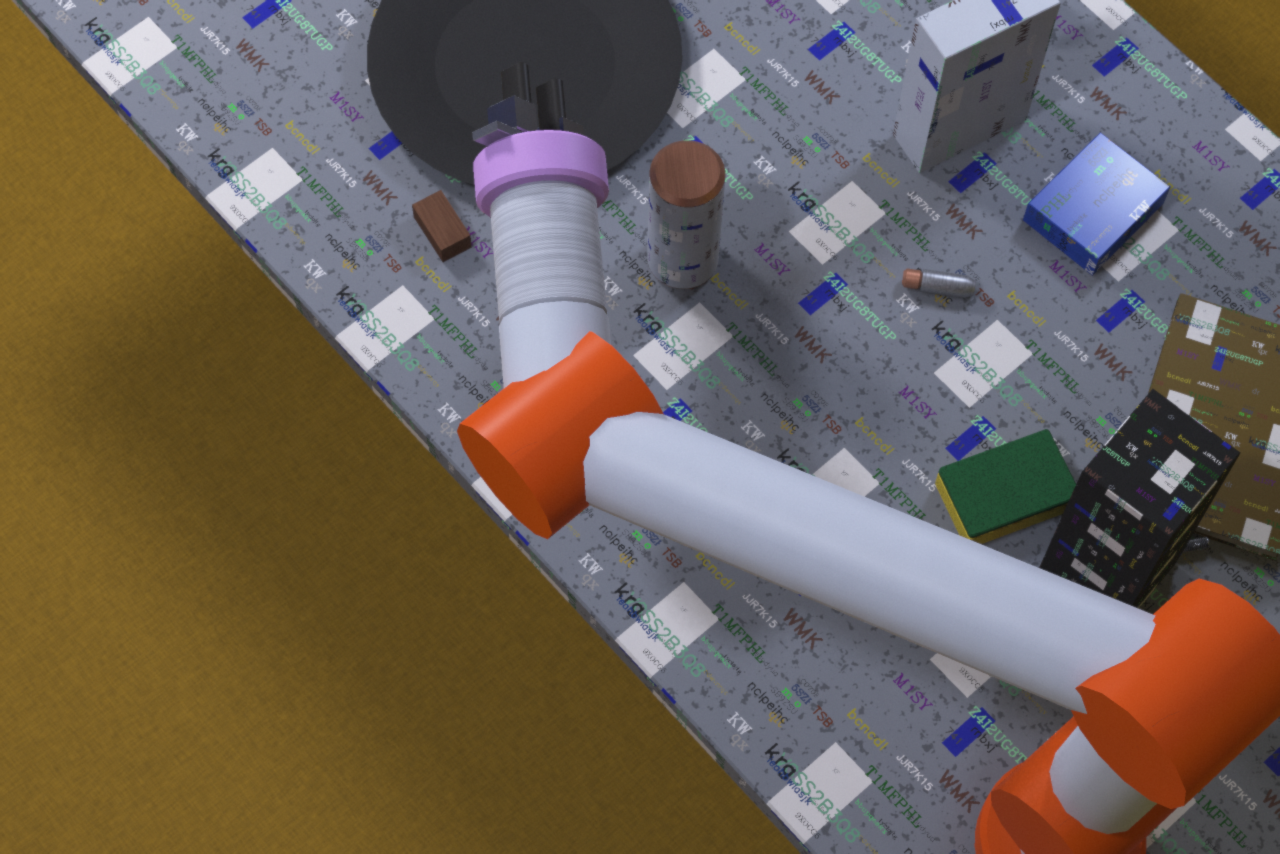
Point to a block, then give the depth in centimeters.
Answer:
(441,226), 184.1 centimeters

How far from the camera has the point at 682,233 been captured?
69.32 inches

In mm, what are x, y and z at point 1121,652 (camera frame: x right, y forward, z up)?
(255, 1316, -119)

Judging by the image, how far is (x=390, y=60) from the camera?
6.252 ft

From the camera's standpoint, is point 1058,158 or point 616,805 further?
point 616,805

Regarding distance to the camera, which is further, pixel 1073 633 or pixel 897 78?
pixel 897 78

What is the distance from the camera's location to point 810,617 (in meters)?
1.742

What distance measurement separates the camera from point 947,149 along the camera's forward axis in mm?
1874

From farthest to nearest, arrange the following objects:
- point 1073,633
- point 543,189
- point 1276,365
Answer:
point 1276,365
point 543,189
point 1073,633

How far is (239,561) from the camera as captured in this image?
96.00 inches

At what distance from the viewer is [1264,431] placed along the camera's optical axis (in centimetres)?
178.8

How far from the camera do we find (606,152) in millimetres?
1874

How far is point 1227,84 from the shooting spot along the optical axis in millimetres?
2669

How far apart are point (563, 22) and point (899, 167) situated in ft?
0.936

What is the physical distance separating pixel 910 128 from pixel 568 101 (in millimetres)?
262

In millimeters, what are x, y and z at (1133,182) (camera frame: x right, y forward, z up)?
(368, 1853, 182)

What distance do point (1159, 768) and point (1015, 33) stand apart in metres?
0.648

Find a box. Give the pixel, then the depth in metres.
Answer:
(1096,203), 1.846 metres

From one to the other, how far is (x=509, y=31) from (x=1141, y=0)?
1.028 meters
